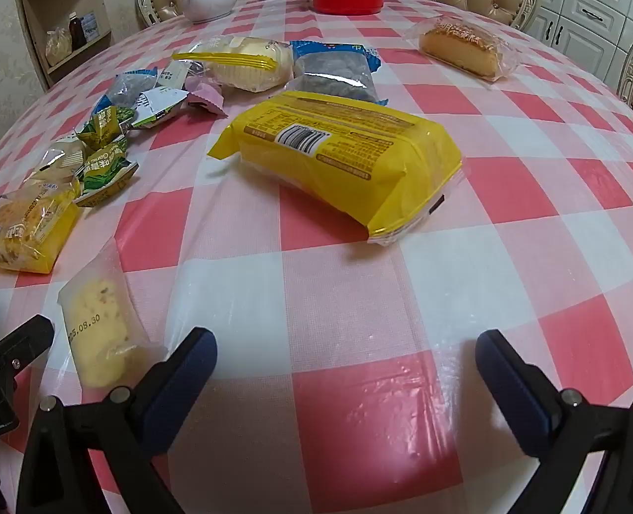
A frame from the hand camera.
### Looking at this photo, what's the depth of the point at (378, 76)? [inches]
10.1 in

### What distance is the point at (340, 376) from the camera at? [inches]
4.5 in

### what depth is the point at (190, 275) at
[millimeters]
143 mm

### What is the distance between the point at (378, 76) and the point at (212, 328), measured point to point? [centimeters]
26.6 cm

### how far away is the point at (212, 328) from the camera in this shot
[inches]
5.0 in

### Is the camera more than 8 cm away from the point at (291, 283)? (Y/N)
Y

